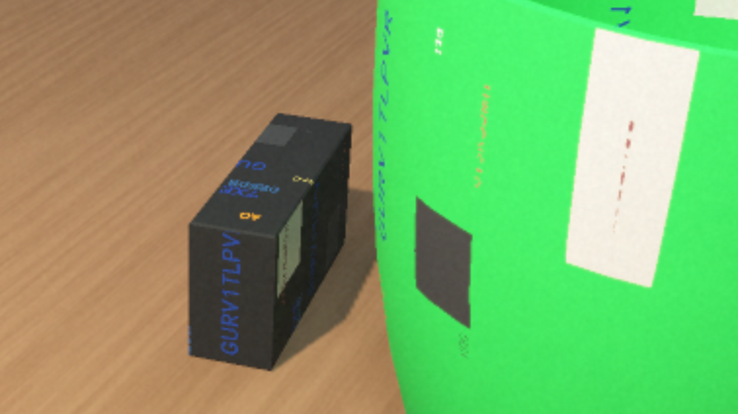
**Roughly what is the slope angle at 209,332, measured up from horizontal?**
90 degrees

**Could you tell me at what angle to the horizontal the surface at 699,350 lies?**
87 degrees

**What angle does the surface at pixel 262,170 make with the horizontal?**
0 degrees

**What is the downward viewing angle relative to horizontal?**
26 degrees

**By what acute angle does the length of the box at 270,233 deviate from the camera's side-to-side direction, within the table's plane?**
76 degrees

